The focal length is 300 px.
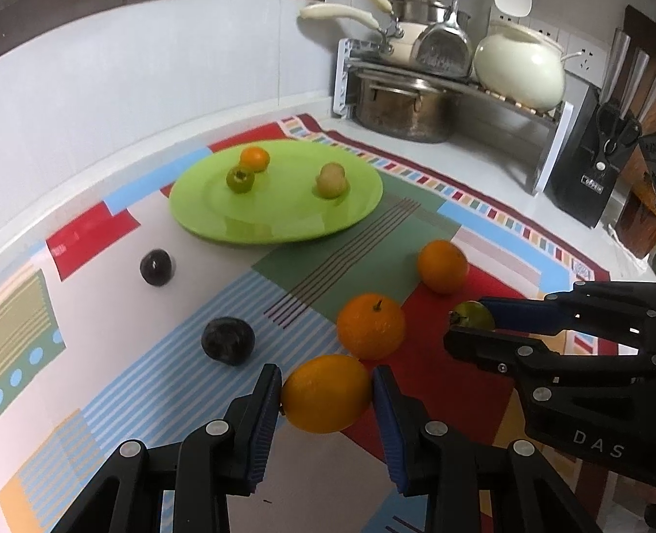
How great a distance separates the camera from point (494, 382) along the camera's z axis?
6.50 inches

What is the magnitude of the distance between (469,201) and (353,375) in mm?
308

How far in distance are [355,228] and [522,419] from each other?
20.8cm

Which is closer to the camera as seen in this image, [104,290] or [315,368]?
[315,368]

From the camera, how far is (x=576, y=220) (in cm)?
36.3

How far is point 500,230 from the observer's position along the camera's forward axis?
0.298m

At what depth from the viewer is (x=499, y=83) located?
0.330 m

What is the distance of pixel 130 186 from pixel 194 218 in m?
0.140

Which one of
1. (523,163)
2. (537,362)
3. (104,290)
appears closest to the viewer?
(537,362)

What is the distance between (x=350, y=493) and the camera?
0.384 feet

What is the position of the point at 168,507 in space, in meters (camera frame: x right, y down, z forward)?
(-0.083, 0.121, 0.099)

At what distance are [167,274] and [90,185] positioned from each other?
18.6 centimetres

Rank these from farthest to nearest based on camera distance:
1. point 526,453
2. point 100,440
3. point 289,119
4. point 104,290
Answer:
point 289,119
point 104,290
point 100,440
point 526,453

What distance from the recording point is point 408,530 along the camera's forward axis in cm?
10.1

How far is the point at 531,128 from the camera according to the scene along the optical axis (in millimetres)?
473

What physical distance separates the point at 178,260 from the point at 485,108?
643 mm

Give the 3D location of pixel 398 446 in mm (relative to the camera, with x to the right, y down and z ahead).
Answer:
(20, 49, 70)

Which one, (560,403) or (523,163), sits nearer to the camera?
(560,403)

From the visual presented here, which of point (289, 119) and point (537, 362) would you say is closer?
point (537, 362)

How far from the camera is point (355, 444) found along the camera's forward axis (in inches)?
5.40

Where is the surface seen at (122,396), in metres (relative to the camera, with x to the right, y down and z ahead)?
(-0.129, 0.078, 0.141)

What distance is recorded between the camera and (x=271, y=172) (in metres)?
0.335

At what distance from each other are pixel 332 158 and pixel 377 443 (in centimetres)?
31.1
